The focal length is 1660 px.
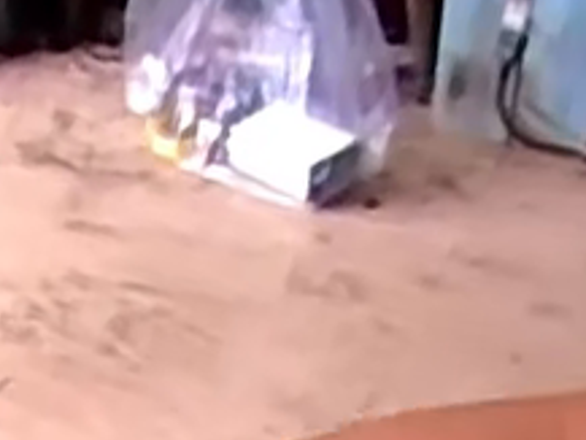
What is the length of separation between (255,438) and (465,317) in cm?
24.7

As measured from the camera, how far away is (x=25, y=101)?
1.63m

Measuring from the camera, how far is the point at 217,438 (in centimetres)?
120.2

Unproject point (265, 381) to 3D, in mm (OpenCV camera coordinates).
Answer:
(-21, 124, 1274)

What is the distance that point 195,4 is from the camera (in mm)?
1552

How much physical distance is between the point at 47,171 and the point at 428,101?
15.28 inches

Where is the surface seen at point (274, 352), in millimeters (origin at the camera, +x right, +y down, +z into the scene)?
(-15, 104, 1308)

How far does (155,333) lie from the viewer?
4.365 feet

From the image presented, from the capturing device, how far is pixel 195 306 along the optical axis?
1.37 meters

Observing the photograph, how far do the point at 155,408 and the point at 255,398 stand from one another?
78mm

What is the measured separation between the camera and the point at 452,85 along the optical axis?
1592 millimetres

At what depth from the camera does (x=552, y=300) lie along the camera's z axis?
4.594 ft

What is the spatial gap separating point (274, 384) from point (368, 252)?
20.6 cm

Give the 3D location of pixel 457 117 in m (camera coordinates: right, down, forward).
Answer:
(0.159, -0.099, 1.628)

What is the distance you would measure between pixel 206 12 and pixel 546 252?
38.6 cm

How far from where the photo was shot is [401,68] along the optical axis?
1.70 meters

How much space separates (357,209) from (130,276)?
22.7cm

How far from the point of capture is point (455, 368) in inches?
51.82
